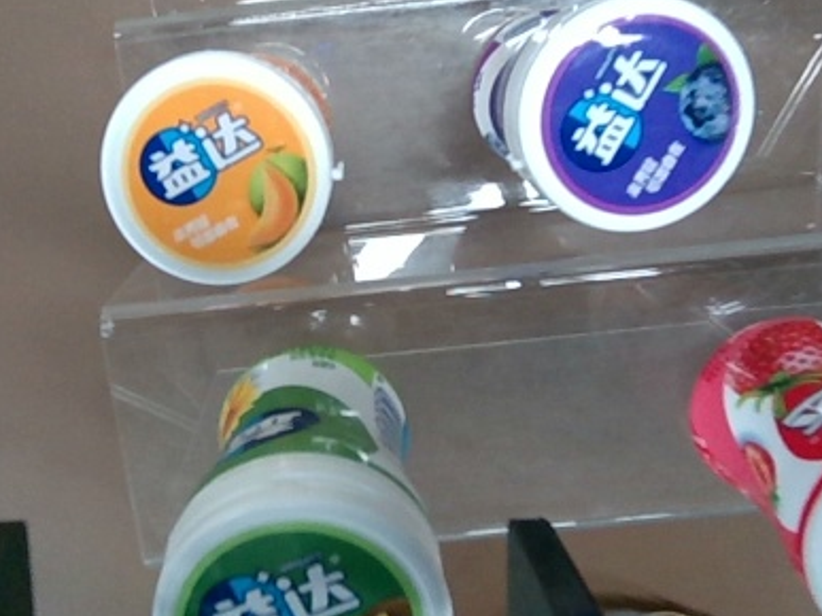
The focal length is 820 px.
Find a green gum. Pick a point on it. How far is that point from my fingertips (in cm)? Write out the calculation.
Where the fingertips would meet: pixel (276, 528), depth: about 15.5 cm
Green gum: pixel (302, 597), depth: about 14.7 cm
Forward = object depth - fingertip depth = 14.7 - 15.5 = -0.8 cm
Right of the fingertips: about 0.5 cm
Down from the fingertips: about 1.0 cm
Distance = sqrt(forward^2 + right^2 + down^2) = sqrt((-0.8)^2 + 0.5^2 + 1.0^2) = 1.4 cm
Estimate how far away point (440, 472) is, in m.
0.231
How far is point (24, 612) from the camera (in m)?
0.137
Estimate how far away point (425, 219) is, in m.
0.363
